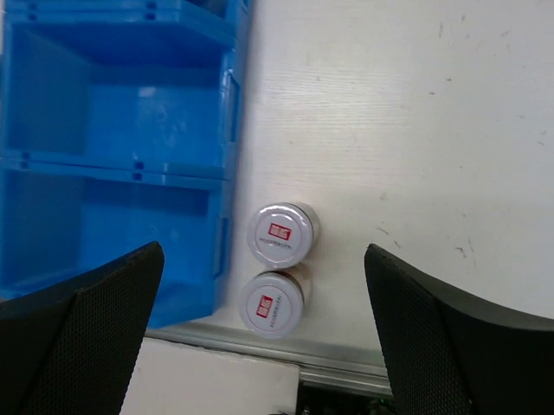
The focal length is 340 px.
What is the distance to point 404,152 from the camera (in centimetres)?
37.8

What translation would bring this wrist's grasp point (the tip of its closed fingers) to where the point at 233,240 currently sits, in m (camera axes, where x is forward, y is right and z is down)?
(0.275, -0.049, 0.019)

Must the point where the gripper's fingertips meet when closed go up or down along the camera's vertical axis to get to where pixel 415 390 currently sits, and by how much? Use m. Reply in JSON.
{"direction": "down", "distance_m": 0.033}

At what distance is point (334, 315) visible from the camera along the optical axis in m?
0.40

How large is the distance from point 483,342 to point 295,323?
26.7cm

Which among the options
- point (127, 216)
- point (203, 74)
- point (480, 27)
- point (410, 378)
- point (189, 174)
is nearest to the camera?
point (410, 378)

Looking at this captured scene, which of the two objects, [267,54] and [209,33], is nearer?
[209,33]

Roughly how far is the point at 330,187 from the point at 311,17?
0.655ft

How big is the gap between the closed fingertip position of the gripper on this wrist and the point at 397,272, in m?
0.06

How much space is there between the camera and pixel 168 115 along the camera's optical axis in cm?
43.4

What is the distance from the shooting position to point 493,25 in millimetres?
355

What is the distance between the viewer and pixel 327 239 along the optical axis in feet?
1.31

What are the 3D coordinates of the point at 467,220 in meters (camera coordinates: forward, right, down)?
(0.368, 0.207, 0.008)

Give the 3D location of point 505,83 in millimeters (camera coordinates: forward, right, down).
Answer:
(354, 242, -137)

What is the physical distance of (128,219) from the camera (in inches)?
17.81

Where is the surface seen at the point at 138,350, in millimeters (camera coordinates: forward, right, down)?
(122, -50, 50)

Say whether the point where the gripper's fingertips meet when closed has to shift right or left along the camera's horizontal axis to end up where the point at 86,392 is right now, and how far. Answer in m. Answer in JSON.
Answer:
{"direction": "left", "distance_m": 0.046}

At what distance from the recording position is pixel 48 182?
40.7 cm

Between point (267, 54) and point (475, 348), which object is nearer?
point (475, 348)

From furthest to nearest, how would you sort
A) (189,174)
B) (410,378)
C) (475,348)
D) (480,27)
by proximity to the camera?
(480,27), (189,174), (410,378), (475,348)

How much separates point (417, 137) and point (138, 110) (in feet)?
1.14

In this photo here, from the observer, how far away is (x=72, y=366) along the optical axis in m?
0.09

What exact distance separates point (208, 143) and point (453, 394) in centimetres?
39.1

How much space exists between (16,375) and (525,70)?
18.04 inches

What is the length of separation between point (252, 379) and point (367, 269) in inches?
13.48

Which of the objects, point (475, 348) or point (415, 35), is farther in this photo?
point (415, 35)

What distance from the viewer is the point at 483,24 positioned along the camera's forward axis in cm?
35.6
